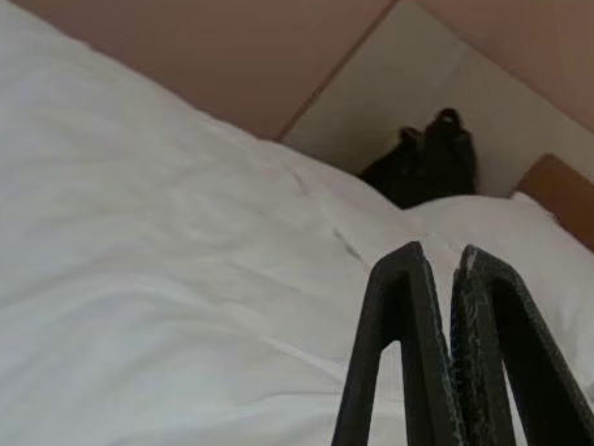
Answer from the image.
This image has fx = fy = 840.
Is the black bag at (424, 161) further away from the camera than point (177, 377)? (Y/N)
Y.
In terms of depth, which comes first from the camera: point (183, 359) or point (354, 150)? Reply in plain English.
Point (183, 359) is closer.
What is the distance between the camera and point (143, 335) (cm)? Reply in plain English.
Maybe 84 centimeters.
